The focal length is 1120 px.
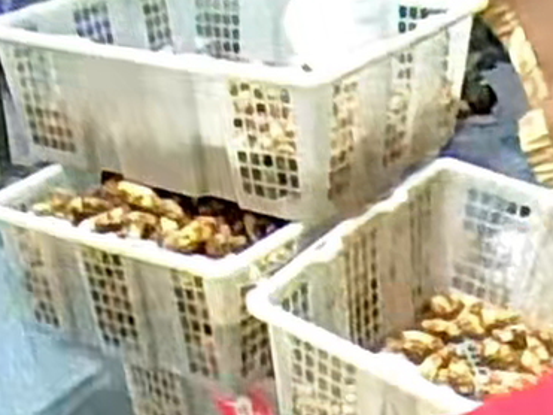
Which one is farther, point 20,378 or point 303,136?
point 20,378

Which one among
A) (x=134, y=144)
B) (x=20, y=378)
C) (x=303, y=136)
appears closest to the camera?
(x=303, y=136)

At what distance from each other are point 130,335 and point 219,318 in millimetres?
129

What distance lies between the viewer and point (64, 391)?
141.2 cm

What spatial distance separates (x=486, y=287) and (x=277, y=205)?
0.249 m

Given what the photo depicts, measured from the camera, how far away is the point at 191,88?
1.075m

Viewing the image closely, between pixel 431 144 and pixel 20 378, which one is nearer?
pixel 431 144

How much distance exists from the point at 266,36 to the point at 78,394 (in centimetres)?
51.8

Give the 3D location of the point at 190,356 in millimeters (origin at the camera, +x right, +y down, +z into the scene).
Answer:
(-86, 147, 1114)

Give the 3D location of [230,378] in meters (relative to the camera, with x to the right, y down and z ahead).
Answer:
(-0.046, 0.169, 1.109)

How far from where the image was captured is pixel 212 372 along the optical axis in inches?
43.72

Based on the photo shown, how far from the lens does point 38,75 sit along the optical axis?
1.244m

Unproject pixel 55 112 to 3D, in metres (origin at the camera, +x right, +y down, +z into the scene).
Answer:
(-0.244, -0.105, 1.251)

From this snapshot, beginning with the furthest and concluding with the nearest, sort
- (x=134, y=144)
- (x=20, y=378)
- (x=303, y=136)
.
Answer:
(x=20, y=378) > (x=134, y=144) > (x=303, y=136)

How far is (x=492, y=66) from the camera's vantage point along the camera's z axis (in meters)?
2.198

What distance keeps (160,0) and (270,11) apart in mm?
141

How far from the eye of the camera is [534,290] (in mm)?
1137

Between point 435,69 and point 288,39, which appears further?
point 288,39

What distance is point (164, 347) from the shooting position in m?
1.137

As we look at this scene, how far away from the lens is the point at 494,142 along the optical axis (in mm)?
2107

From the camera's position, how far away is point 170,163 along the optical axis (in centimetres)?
115.8

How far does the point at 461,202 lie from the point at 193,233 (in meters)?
0.286

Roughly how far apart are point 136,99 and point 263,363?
299mm
